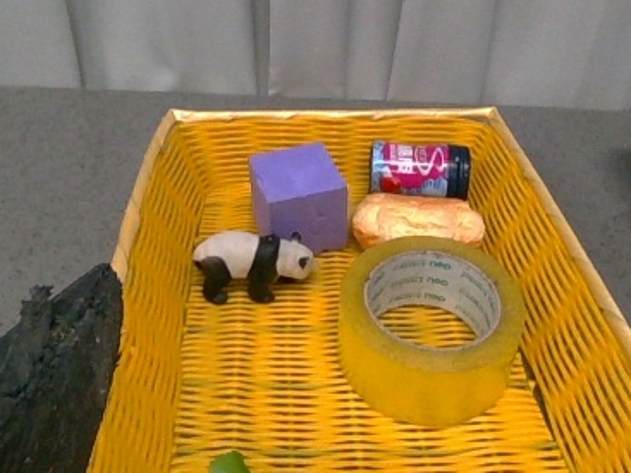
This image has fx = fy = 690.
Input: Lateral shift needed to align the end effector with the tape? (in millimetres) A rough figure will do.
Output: right: 33 millimeters
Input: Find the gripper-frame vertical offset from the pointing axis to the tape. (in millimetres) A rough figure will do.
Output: down: 223 millimeters
